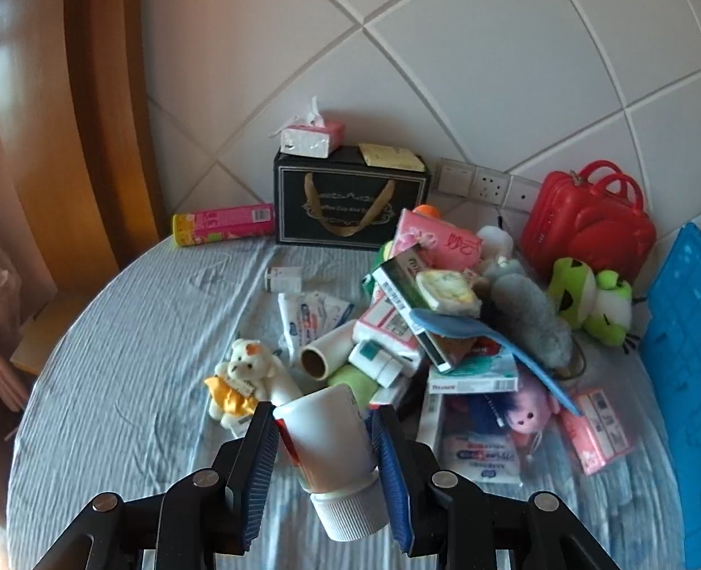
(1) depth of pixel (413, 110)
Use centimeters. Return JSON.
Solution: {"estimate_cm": 62.5}
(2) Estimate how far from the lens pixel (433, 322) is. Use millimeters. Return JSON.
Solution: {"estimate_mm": 302}
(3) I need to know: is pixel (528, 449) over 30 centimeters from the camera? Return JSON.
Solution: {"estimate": true}
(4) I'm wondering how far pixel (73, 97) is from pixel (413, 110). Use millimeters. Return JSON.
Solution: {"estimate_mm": 682}
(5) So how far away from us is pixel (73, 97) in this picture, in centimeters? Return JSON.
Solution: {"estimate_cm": 44.1}
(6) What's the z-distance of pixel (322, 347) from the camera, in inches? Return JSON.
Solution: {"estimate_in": 16.1}
